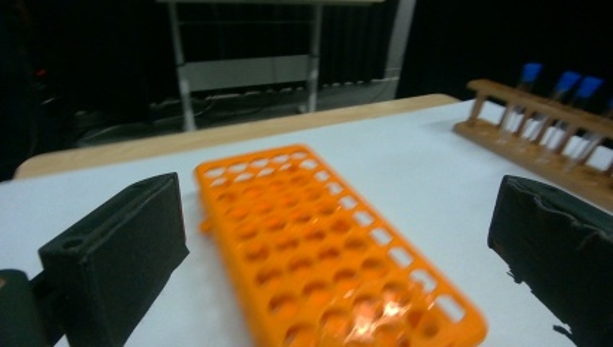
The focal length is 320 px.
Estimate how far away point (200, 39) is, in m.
1.807
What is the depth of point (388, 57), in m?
2.682
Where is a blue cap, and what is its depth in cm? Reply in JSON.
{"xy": [590, 83], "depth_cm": 36.8}
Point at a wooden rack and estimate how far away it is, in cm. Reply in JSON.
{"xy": [589, 181], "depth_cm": 38.8}
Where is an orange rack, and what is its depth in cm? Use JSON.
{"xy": [339, 286], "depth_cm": 20.0}
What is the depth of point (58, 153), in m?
0.432
